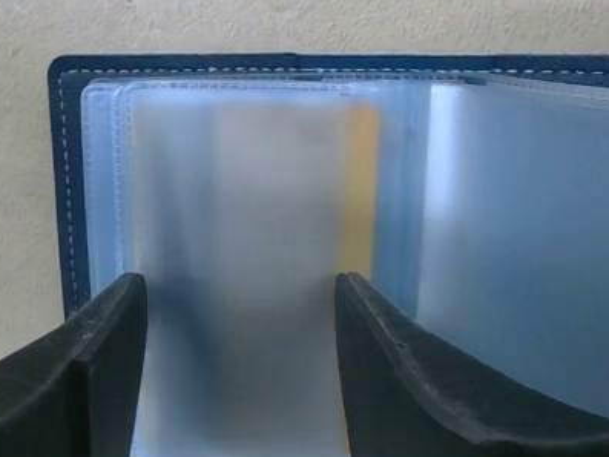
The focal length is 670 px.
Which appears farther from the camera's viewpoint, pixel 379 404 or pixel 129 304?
pixel 129 304

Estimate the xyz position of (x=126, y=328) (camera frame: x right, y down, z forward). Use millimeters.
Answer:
(-32, 18, 116)

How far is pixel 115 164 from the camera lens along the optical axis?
0.152 metres

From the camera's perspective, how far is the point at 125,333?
114 mm

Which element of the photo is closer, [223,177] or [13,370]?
[13,370]

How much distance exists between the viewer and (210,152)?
14.3 cm

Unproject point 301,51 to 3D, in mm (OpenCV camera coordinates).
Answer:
(-1, -40, 149)

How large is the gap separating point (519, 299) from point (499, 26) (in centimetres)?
5.9

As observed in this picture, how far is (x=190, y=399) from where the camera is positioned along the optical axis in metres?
0.163

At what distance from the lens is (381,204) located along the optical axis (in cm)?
14.7

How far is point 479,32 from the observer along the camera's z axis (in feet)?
0.479

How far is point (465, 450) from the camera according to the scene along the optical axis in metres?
0.062

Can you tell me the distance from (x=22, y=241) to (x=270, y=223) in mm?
68

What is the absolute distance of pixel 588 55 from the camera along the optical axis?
140 millimetres

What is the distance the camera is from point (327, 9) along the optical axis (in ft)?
0.482

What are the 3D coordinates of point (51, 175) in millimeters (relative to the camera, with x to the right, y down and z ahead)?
(-63, -13, 160)

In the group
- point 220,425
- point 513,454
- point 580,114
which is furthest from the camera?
point 220,425

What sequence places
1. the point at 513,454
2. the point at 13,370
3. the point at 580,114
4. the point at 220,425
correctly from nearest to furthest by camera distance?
1. the point at 513,454
2. the point at 13,370
3. the point at 580,114
4. the point at 220,425

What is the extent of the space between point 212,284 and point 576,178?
78 mm

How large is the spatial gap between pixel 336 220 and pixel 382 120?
0.023 meters

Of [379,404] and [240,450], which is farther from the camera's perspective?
[240,450]

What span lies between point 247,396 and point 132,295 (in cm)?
4.8

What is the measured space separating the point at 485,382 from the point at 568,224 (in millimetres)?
42
